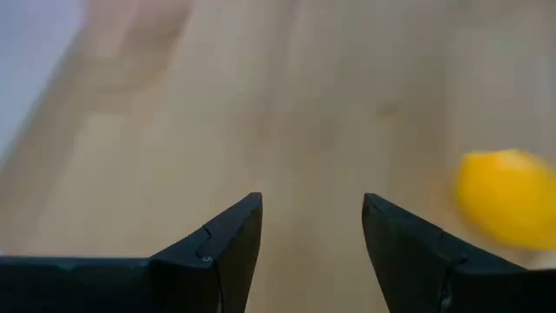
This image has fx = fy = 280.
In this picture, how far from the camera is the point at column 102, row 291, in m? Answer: 0.036
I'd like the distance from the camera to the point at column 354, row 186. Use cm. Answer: 20.7
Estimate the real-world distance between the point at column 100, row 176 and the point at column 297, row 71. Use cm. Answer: 17.1
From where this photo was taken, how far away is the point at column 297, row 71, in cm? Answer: 23.6
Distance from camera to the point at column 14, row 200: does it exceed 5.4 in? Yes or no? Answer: yes
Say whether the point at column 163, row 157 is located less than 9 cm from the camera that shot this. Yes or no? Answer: no
